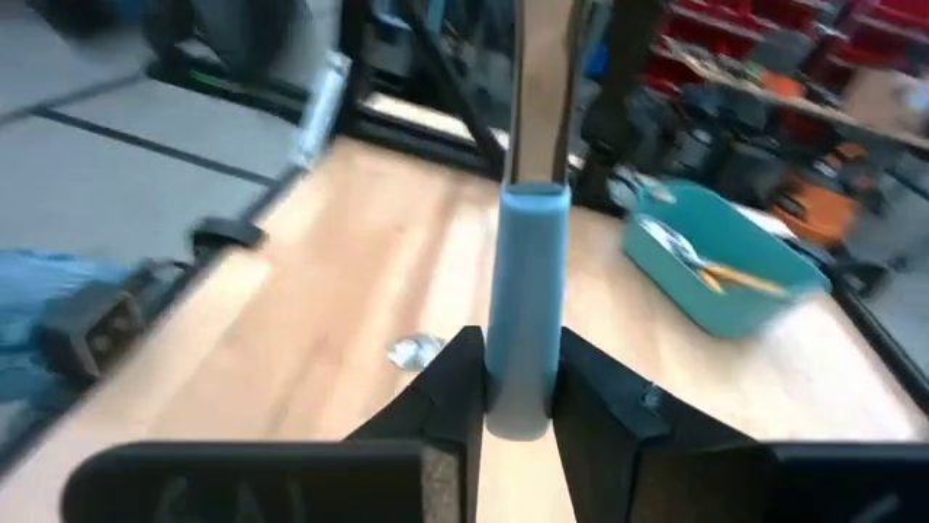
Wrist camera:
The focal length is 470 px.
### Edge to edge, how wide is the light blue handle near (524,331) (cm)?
1.2 centimetres

